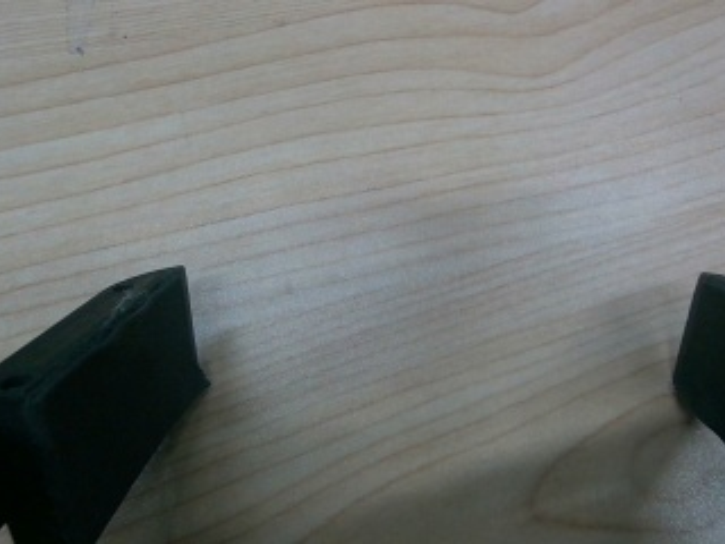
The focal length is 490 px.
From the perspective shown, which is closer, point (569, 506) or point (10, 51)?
point (569, 506)

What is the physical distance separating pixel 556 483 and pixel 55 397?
8.0cm

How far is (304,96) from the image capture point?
0.127 m

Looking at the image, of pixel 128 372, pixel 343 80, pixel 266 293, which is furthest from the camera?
pixel 343 80

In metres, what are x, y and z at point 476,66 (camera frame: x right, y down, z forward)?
(0.031, -0.055, 0.129)

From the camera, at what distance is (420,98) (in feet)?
0.412

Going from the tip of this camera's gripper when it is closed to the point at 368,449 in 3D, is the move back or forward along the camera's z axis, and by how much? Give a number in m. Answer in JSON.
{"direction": "back", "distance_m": 0.021}

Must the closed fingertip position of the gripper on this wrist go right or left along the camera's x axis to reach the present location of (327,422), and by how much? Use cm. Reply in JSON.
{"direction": "left", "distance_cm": 2.3}

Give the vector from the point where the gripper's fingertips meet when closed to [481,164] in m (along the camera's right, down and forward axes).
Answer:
(0.012, -0.033, 0.003)

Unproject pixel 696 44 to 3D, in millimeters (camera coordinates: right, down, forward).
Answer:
(92, -63, 130)

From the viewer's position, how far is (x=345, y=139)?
0.121 meters

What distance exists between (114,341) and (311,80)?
0.088 meters

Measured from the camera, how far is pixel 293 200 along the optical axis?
4.51 inches

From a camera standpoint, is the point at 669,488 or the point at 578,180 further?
the point at 578,180

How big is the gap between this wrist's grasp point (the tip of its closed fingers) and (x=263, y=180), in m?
0.049

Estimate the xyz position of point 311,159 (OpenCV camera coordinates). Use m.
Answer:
(-0.012, -0.027, 0.119)

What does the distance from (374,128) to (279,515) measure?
8.8cm

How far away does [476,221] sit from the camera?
0.110 meters

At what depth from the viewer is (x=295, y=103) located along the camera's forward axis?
0.415ft

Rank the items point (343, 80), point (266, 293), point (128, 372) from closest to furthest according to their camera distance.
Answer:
point (128, 372) → point (266, 293) → point (343, 80)

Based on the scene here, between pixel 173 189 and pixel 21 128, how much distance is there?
4.5cm

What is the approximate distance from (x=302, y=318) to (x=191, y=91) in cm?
7.0

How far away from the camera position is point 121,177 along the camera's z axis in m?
0.119

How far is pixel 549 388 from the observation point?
0.094 metres

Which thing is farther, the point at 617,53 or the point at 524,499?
the point at 617,53

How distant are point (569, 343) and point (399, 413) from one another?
37 mm

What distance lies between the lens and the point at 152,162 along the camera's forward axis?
12.0 centimetres
